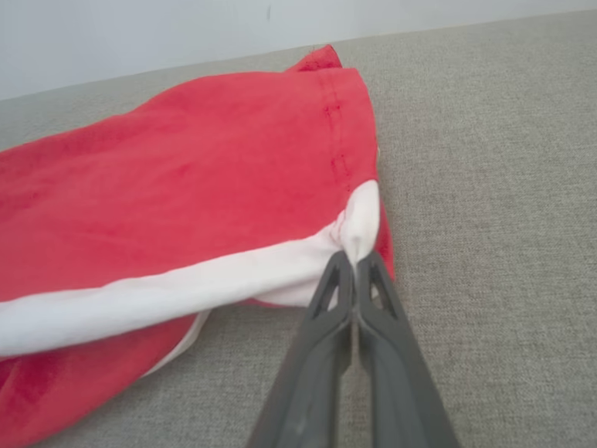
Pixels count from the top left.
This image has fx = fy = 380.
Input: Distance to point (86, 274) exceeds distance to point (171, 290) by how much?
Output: Roughly 3.9 cm.
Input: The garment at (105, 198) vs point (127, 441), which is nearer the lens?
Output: Point (127, 441) sits closer.
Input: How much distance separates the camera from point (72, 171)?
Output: I'd estimate 24.1 cm.
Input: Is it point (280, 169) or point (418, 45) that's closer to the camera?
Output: Should be point (280, 169).
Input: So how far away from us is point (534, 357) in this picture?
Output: Around 11.5 cm.
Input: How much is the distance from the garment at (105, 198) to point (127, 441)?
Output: That's roughly 12.3 cm.
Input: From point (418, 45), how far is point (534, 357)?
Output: Somewhere around 29.2 cm.
